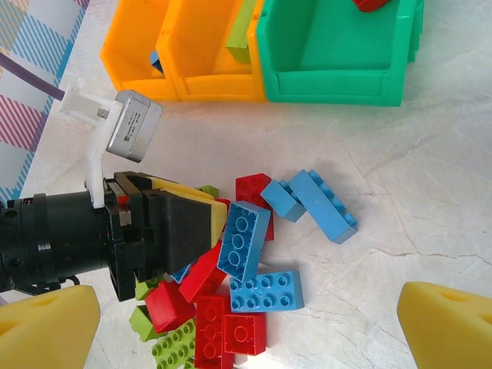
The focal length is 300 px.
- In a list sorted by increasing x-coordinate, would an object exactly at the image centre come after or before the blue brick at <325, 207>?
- before
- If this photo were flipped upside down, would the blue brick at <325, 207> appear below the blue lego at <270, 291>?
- yes
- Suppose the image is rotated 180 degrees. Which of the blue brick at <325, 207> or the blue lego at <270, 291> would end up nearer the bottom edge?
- the blue brick
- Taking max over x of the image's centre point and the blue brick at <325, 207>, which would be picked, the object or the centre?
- the object
